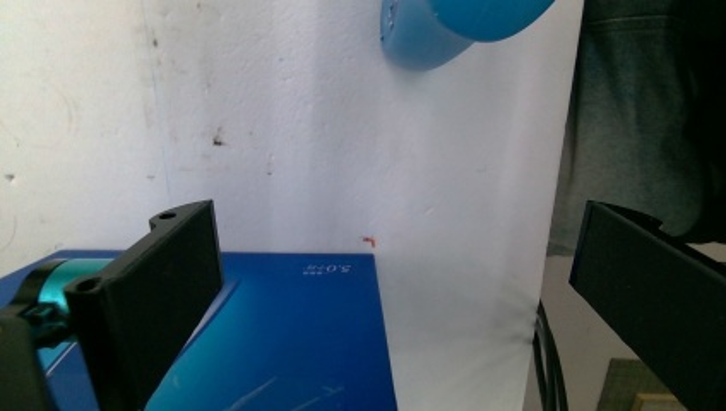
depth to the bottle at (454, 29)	12.2 centimeters
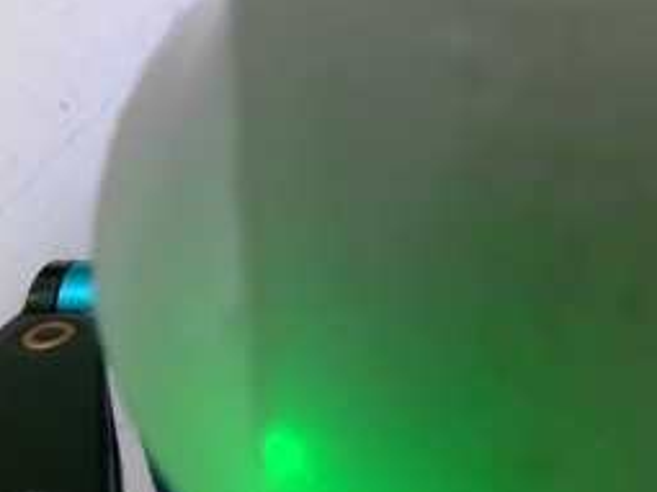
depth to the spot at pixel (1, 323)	21.4 centimeters
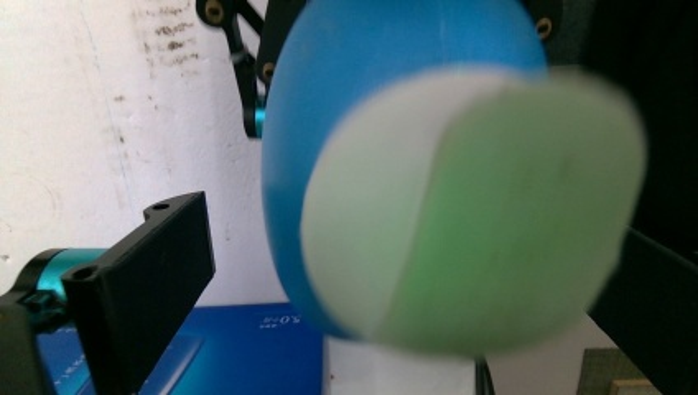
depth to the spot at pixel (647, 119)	29.8 centimeters
